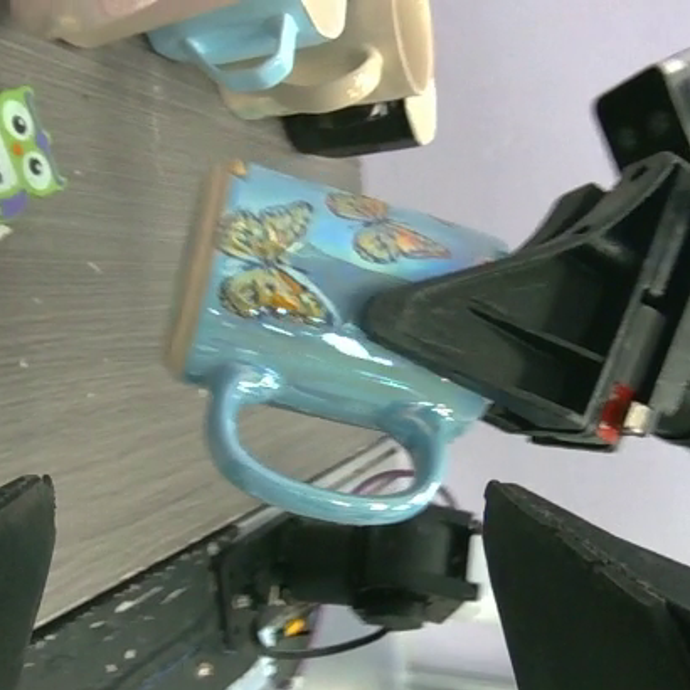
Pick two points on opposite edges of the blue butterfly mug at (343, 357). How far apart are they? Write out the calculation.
Actual span ≈ 10.9 cm
Opposite edges: (172, 309), (486, 398)
Apparent span = √((486 - 172)² + (398 - 309)²) = 326 px
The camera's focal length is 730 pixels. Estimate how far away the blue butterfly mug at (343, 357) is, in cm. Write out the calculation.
Depth = focal length × actual span / apparent span = 730 × 10.9 / 326 = 24.4 cm
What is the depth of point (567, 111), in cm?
71.9
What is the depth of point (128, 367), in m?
0.424
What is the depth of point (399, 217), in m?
0.245
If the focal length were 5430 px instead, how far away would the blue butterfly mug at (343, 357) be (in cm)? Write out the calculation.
Depth = focal length × actual span / apparent span = 5430 × 10.9 / 326 = 181.6 cm
